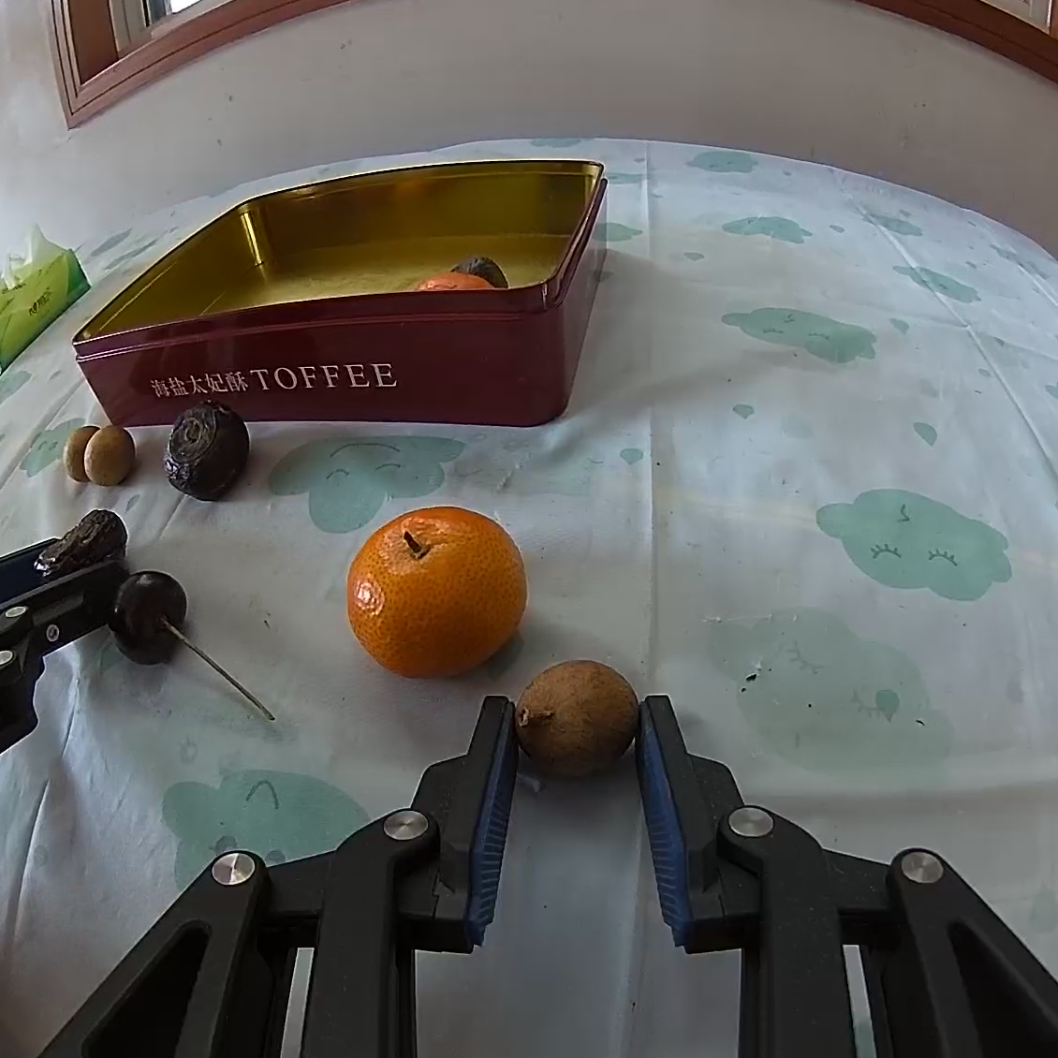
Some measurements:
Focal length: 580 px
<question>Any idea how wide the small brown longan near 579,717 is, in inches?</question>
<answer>Approximately 1.0in.</answer>
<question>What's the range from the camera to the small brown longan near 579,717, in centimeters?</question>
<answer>Approximately 10.9cm.</answer>
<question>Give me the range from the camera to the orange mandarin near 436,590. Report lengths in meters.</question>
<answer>Approximately 0.117m.</answer>
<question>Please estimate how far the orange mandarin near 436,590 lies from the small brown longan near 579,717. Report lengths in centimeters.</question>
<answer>Approximately 3.9cm.</answer>
